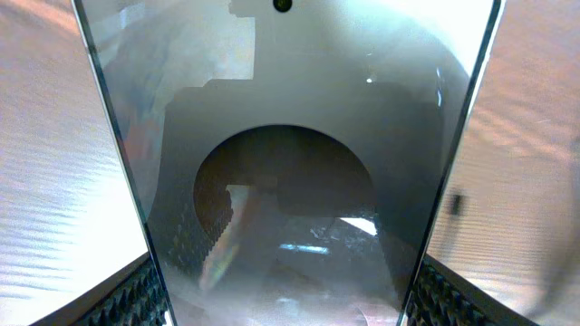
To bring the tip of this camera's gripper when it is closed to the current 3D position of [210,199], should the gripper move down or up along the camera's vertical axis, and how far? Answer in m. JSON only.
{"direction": "up", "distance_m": 0.024}

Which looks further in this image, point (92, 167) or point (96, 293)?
point (92, 167)

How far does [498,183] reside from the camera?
346 millimetres

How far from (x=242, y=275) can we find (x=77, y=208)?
0.18 m

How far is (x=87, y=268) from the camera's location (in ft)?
0.69

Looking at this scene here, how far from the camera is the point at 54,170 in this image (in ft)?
0.64

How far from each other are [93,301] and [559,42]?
0.49 metres

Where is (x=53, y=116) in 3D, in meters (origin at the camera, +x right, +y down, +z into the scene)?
(-0.157, -0.031, 0.191)

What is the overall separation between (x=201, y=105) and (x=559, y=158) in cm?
48.2

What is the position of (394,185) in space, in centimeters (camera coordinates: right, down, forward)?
(2.5, 0.5, 7.2)

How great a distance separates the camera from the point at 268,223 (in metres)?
0.08

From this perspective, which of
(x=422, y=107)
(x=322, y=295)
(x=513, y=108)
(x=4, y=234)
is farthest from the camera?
(x=513, y=108)

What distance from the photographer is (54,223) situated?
0.20m

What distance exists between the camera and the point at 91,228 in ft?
0.68

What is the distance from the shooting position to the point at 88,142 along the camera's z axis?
0.657 feet

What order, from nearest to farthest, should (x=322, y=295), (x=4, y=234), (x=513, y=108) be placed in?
(x=322, y=295) → (x=4, y=234) → (x=513, y=108)

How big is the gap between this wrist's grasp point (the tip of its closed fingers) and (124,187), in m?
0.17

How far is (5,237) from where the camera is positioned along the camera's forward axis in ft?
0.63

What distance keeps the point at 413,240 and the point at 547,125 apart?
403 mm

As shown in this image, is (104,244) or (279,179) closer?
(279,179)

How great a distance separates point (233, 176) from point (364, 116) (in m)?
0.04

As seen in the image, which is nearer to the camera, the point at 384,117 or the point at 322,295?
the point at 384,117

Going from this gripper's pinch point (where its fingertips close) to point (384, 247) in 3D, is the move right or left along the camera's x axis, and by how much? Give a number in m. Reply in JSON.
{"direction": "right", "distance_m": 0.027}

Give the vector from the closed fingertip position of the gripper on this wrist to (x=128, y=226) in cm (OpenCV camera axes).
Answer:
(-12.0, 1.3, 12.1)

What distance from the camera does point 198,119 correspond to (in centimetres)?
6.5

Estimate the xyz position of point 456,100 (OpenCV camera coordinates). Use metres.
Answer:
(0.034, -0.013, 0.061)

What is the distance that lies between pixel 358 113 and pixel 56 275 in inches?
9.72
